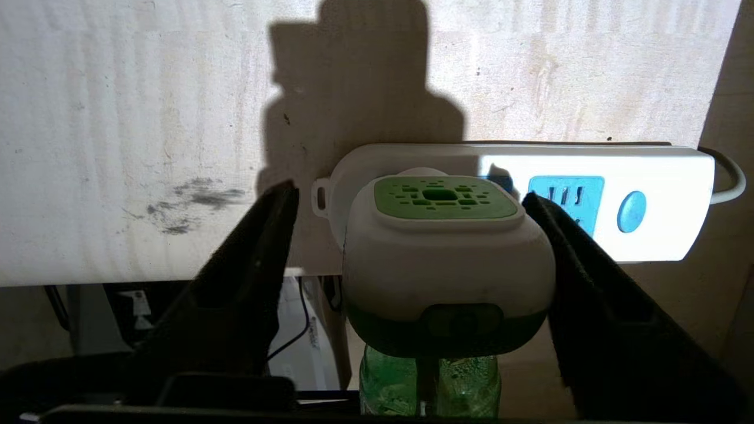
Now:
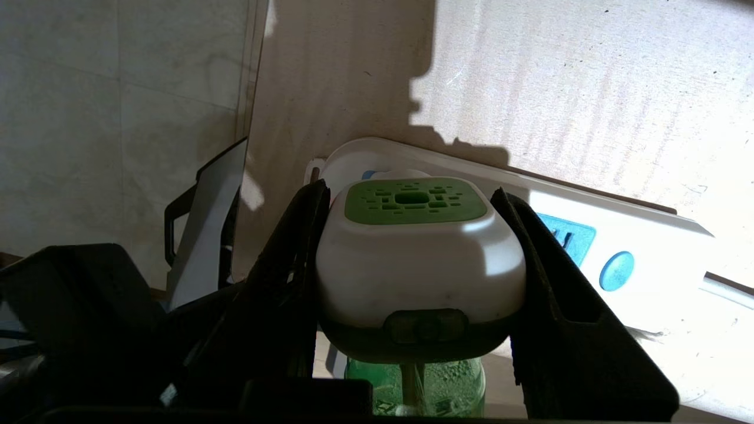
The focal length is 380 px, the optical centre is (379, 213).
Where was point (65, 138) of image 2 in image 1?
out of view
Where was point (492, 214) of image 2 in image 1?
on the gripper
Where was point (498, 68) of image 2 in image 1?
out of view
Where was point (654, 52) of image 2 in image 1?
out of view
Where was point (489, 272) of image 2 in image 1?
moved
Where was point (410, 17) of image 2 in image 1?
out of view
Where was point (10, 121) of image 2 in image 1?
out of view
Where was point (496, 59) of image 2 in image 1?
out of view
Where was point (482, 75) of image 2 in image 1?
out of view
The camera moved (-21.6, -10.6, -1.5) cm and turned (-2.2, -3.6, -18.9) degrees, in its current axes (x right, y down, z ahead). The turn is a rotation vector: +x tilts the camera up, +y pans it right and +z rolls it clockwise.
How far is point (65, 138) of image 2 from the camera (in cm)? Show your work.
Same point in image 1: out of view, so can't triangulate
Depth by eye ≈ 109.4 cm
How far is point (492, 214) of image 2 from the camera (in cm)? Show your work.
Same point in image 1: it moves with the camera, so can't triangulate
Depth by eye ≈ 8.9 cm
